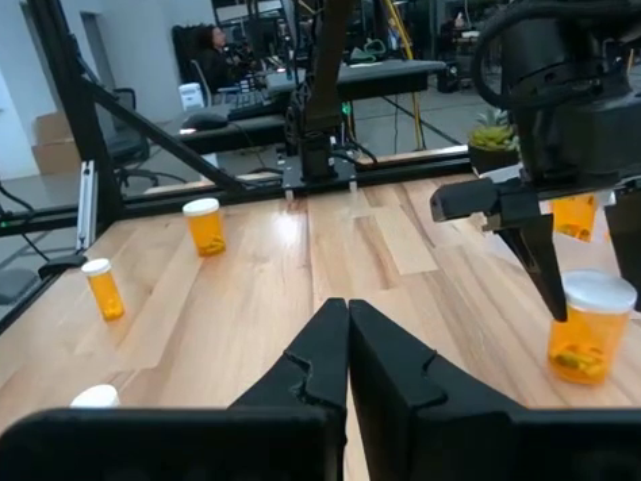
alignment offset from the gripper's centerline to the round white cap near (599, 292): 17.4cm to the right and 7.3cm down
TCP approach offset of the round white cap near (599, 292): 15.2cm
